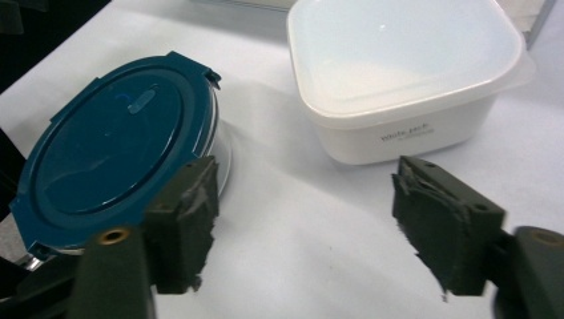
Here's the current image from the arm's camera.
Estimate, in the real 3D scene, the distance from the white container at (399, 73) to the round container at (109, 150). (Unit: millimetres) 176
What's the range from the camera to the round container at (109, 150) (millimetres)? 181
Not the pixel distance, the real one: how far is the point at (80, 114) from the point at (282, 110) (millimetres)? 155
How much distance separates the camera from the white container at (399, 73) (millimetres)? 147
